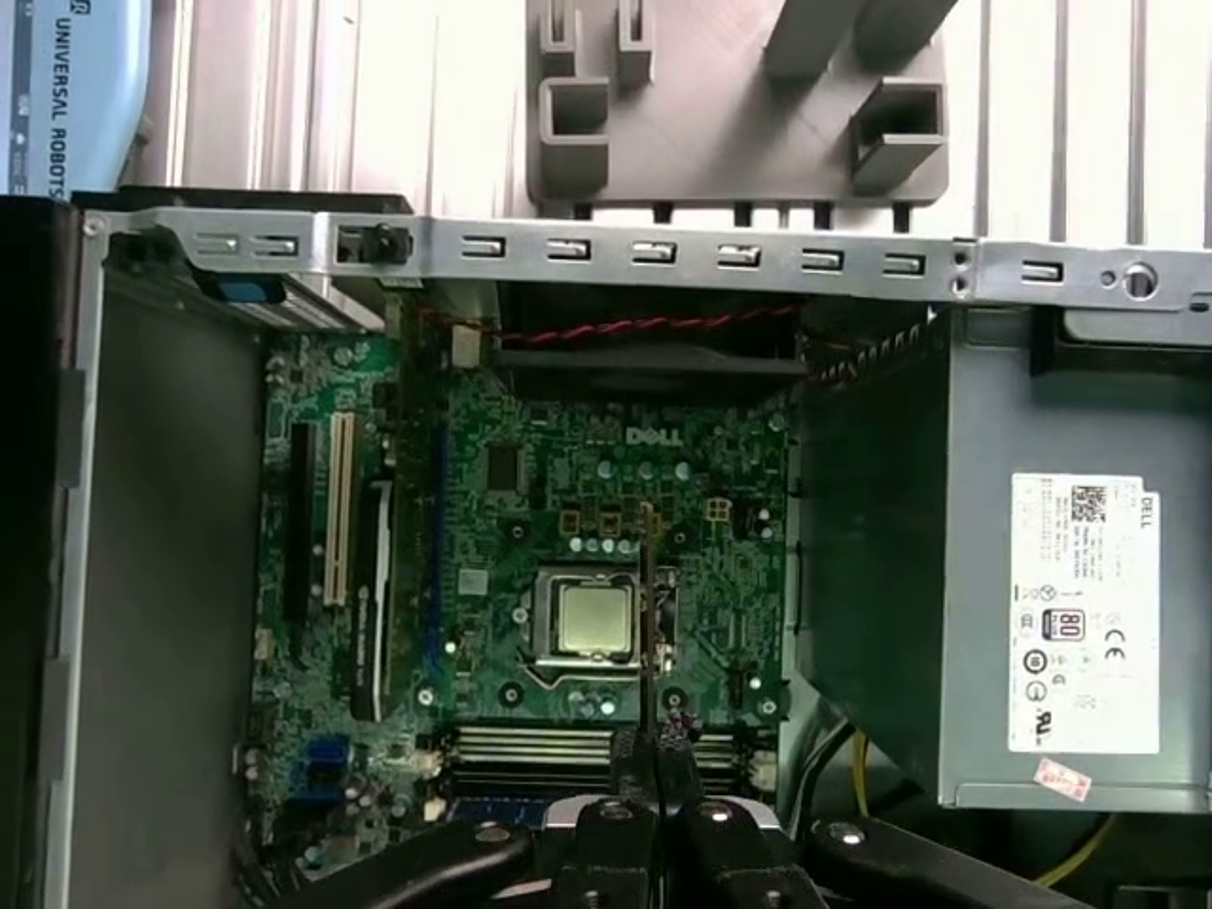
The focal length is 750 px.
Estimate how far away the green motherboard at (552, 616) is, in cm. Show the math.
Real size: about 24.1 cm
Edge pixels: (258, 598), (780, 630)
Apparent size = sqrt((780 - 258)^2 + (630 - 598)^2) = 523 px
Distance from the camera = focal length * real size / apparent size = 750 * 24.1 / 523 = 34.6 cm
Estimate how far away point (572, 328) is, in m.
0.209
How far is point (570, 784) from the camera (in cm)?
34.3
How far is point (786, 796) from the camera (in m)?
0.353
